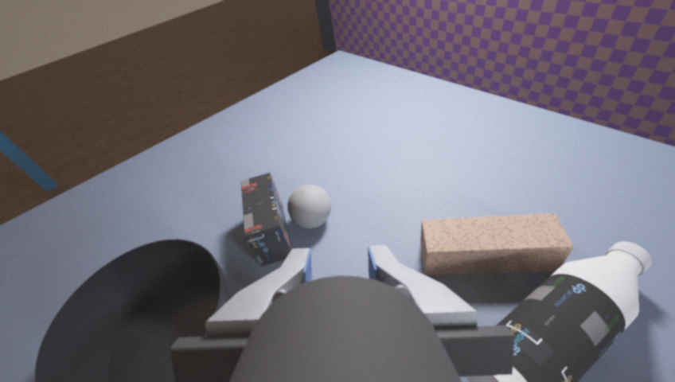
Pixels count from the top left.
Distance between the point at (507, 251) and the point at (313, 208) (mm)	213
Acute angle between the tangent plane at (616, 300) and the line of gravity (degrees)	62
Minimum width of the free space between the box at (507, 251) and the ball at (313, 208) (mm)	114
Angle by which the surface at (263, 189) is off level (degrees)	0
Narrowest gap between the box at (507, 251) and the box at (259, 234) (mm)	155
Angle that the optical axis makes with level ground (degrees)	45
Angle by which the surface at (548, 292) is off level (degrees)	43
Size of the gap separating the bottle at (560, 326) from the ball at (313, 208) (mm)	207
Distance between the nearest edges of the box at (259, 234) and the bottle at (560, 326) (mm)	209
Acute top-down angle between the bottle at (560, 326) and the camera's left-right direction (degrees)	34
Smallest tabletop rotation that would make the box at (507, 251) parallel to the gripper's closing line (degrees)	5
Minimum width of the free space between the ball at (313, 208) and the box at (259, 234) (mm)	8
